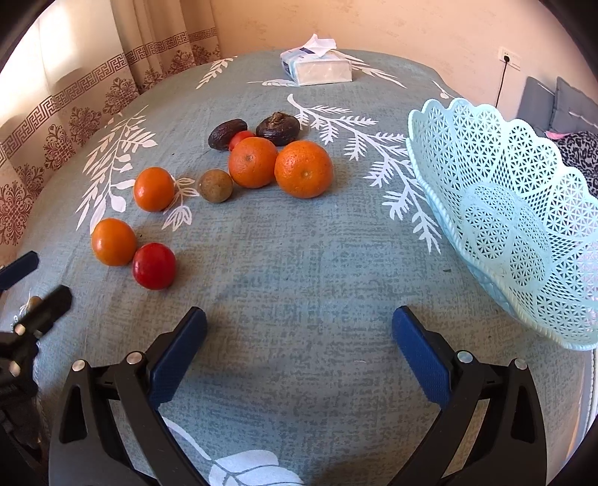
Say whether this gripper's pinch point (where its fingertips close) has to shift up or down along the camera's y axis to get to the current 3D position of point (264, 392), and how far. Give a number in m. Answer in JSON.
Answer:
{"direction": "down", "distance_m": 0.032}

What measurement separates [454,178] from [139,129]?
0.447m

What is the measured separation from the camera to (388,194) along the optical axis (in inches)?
6.14

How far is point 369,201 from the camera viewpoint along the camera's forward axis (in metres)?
0.153

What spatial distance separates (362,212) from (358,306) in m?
0.065

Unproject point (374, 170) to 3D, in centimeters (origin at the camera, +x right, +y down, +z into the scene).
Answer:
(6.4, -6.1, 17.2)

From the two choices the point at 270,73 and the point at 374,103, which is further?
the point at 270,73

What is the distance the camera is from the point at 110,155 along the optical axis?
10.29 inches

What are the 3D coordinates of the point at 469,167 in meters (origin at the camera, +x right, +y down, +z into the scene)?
(0.154, -0.069, 0.152)

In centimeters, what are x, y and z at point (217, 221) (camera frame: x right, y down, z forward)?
(-5.6, -1.7, 15.6)

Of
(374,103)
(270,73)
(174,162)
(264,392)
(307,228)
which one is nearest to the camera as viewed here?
(264,392)

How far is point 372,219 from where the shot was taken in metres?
0.144

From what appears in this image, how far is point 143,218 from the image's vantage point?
6.64 inches

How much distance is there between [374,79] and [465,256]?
1.212 feet

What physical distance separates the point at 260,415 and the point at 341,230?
11.4 cm

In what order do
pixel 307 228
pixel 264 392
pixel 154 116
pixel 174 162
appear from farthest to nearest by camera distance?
pixel 154 116 > pixel 174 162 > pixel 307 228 > pixel 264 392

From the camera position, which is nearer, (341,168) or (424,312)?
(424,312)

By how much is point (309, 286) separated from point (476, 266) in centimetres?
8.3

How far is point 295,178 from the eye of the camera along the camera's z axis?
0.464ft

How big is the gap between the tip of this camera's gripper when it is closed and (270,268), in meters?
0.028

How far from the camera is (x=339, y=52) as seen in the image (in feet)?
1.259

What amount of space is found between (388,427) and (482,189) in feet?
0.626

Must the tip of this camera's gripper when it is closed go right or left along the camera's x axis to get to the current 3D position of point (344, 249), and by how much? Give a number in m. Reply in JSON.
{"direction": "right", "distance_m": 0.027}

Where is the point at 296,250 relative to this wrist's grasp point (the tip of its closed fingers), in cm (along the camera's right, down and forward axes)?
(-0.1, -3.4, 0.6)

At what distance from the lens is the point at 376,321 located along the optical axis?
0.108 metres

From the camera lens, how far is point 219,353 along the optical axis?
4.04 inches

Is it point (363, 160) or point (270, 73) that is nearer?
point (363, 160)
